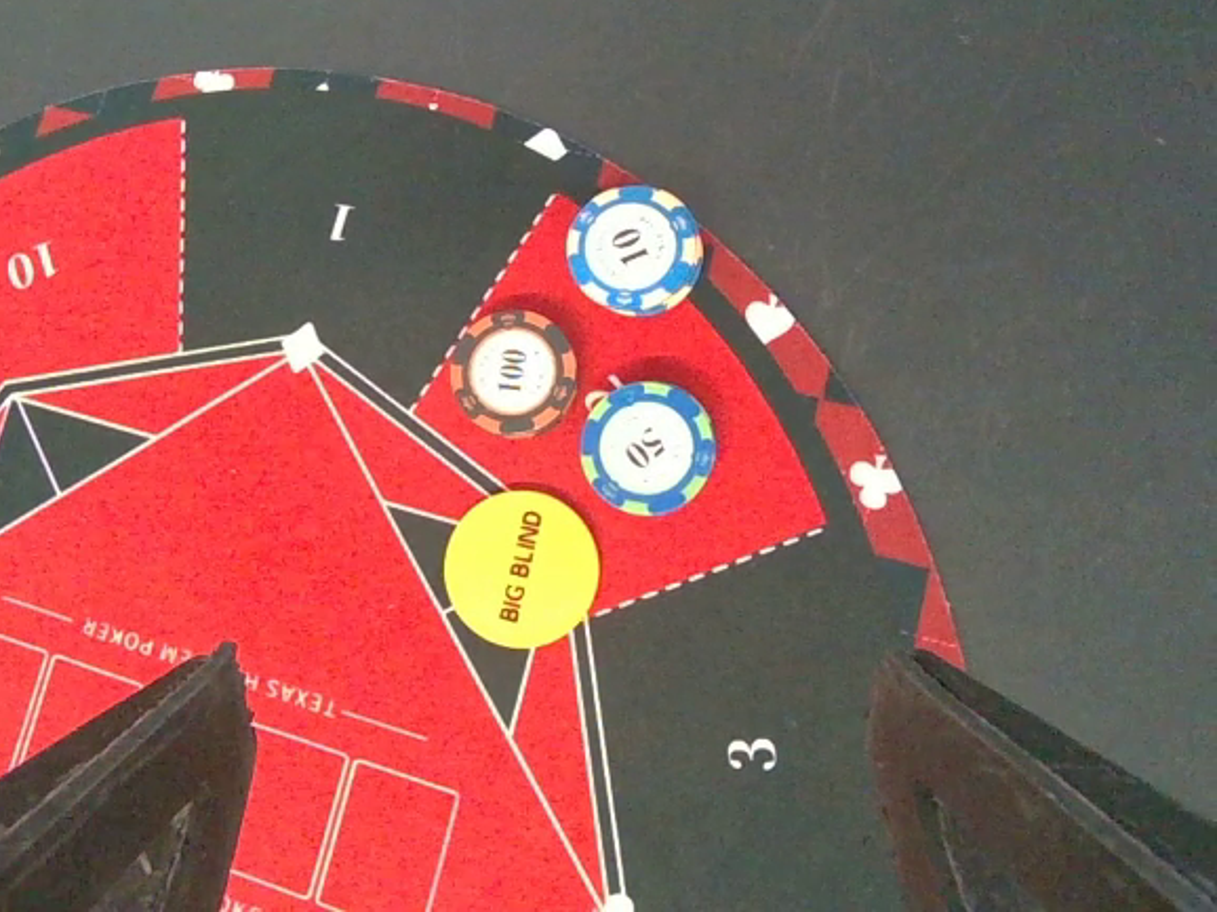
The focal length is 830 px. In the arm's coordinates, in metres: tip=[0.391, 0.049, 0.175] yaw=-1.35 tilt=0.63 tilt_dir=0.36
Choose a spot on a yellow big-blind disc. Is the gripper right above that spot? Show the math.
Yellow big-blind disc: pixel (523, 554)
Spot straight below the gripper: (608, 604)
Offset right in the picture ≈ -0.025 m
Offset up in the picture ≈ 0.015 m
Picture right, in the arm's axes = (cos(yaw), sin(yaw)) = (cos(-1.35), sin(-1.35)) = (0.219, -0.976)
Picture up, in the arm's axes = (-sin(yaw), cos(yaw)) = (0.976, 0.219)
Move = offset right × picture right + offset up × picture up = -0.025 × (0.219, -0.976) + 0.015 × (0.976, 0.219) = (0.009, 0.028) m
Goal = tip + move = (0.391, 0.049) + (0.009, 0.028) = (0.400, 0.077) m
Distance to move = √(0.009² + 0.028²) = 0.029 m
Lined up (within 0.02 m)? 0.029 ≥ 0.02, so no
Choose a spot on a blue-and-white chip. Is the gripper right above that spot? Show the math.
Blue-and-white chip: pixel (634, 239)
Spot straight below the gripper: (608, 604)
Offset right in the picture ≈ 0.012 m
Offset up in the picture ≈ 0.111 m
Picture right, in the arm's axes = (cos(yaw), sin(yaw)) = (cos(-1.35), sin(-1.35)) = (0.219, -0.976)
Picture up, in the arm's axes = (-sin(yaw), cos(yaw)) = (0.976, 0.219)
Move = offset right × picture right + offset up × picture up = 0.012 × (0.219, -0.976) + 0.111 × (0.976, 0.219) = (0.111, 0.013) m
Goal = tip + move = (0.391, 0.049) + (0.111, 0.013) = (0.502, 0.062) m
Distance to move = √(0.111² + 0.013²) = 0.112 m
Lined up (within 0.02 m)? 0.112 ≥ 0.02, so no
